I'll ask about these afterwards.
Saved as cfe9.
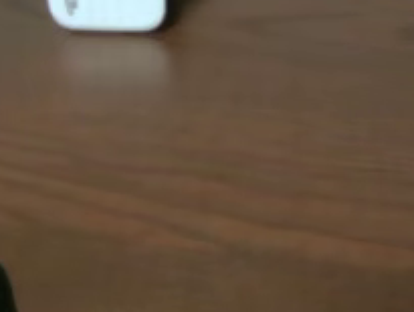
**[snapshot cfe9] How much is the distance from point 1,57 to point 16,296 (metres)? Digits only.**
0.224

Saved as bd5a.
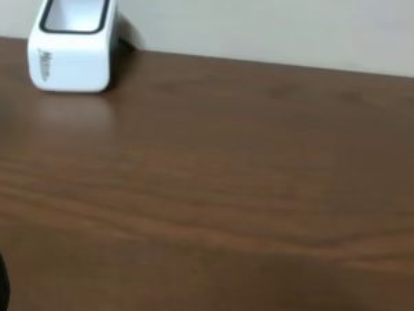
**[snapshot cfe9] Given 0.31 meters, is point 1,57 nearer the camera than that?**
no

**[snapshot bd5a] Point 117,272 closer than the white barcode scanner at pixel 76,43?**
yes

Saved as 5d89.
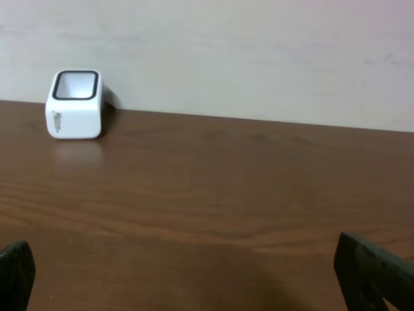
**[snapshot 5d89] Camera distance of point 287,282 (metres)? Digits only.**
0.292

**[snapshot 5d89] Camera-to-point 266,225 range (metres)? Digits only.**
0.354

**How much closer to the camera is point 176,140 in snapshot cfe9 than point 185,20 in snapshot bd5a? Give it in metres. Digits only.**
0.173

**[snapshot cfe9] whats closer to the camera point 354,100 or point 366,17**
point 354,100

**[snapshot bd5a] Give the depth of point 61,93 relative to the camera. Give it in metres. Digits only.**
0.498

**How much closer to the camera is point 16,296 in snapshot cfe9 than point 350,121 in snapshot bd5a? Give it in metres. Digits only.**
0.147

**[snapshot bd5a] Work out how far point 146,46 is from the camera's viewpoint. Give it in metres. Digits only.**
0.606

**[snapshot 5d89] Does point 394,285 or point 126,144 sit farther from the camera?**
point 126,144

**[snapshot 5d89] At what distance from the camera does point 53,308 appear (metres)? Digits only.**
0.240

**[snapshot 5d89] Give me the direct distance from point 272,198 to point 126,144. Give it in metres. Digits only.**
0.239

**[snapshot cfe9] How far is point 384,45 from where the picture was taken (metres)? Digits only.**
0.479

